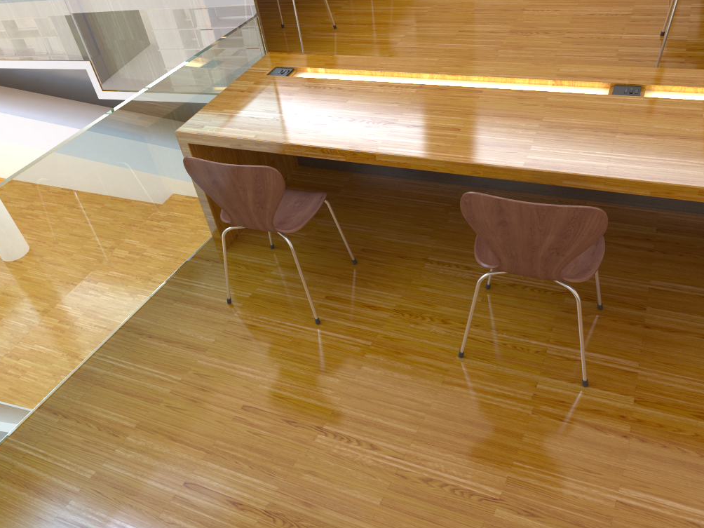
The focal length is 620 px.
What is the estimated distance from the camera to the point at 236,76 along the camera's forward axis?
9.20 ft

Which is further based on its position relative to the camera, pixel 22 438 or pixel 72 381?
pixel 72 381

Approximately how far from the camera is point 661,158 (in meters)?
1.86

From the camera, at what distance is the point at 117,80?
3387 millimetres

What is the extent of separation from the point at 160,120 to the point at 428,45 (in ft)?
5.13

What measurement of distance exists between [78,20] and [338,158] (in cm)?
192

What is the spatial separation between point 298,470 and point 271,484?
0.09 m

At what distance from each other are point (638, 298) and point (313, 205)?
1.23 meters

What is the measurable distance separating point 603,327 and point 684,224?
0.70m

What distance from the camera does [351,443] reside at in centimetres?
196

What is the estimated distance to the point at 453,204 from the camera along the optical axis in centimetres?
284

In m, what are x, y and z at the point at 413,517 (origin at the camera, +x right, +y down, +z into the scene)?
(0.17, 0.71, 1.75)

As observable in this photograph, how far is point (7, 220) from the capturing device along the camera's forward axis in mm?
1990

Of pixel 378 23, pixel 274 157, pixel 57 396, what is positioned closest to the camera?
pixel 57 396

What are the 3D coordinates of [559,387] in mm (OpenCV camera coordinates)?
(670, 399, 2014)

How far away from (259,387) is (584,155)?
52.1 inches

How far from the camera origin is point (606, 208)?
8.76 ft

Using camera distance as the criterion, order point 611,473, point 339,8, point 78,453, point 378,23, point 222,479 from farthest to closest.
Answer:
point 339,8, point 378,23, point 78,453, point 222,479, point 611,473

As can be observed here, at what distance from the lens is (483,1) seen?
12.2 ft

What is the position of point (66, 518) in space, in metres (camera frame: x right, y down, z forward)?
(-0.87, 0.78, 1.90)

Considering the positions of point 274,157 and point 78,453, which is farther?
point 274,157

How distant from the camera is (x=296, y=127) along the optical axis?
2.32 m

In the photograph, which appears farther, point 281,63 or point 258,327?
point 281,63
